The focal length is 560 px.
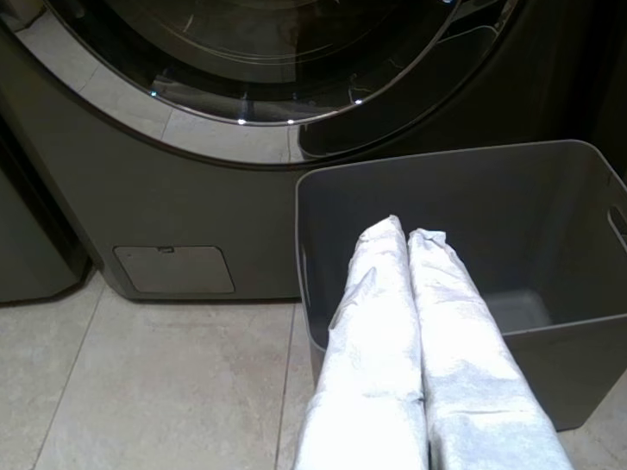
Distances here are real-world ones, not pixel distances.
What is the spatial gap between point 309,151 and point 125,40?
0.739ft

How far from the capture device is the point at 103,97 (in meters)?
0.64

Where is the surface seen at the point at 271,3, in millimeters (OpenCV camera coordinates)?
(-41, -228, 578)

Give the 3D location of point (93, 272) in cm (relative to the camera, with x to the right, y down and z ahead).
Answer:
(-39.1, 6.7, 103.3)

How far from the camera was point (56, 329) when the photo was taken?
95.5 cm

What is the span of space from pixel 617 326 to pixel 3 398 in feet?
2.82

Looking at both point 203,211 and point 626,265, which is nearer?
point 626,265

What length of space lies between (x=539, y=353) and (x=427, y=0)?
36.8cm

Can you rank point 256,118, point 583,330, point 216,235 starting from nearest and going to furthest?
point 583,330 → point 256,118 → point 216,235

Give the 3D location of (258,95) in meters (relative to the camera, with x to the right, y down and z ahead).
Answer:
(-0.061, -0.155, 0.648)

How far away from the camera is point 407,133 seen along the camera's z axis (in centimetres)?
66.9

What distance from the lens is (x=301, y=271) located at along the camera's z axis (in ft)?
2.00

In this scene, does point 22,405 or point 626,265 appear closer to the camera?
point 626,265

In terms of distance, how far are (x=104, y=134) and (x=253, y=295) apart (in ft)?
1.15

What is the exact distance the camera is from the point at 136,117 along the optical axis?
654 mm

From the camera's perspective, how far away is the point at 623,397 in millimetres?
759

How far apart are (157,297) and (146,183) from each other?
0.856 ft

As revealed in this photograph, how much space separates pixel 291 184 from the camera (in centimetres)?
72.8

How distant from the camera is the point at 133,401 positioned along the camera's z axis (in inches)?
33.26

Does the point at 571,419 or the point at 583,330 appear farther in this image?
the point at 571,419

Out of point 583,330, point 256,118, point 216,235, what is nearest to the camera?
point 583,330

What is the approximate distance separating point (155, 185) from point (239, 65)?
20.8 centimetres

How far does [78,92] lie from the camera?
0.64 m
